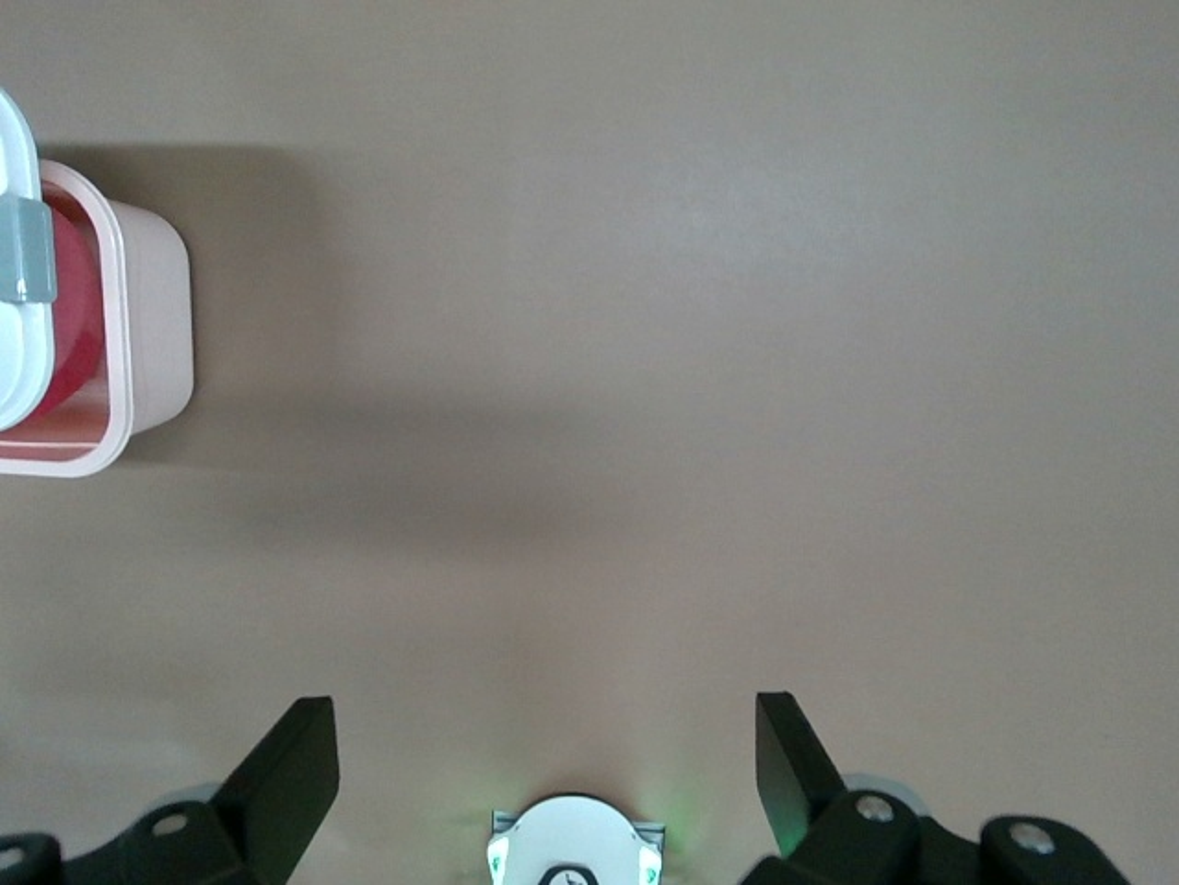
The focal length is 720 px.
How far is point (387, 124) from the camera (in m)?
0.63
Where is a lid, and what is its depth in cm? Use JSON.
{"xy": [34, 305], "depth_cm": 46.3}
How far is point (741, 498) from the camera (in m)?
0.69
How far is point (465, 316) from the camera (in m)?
0.66
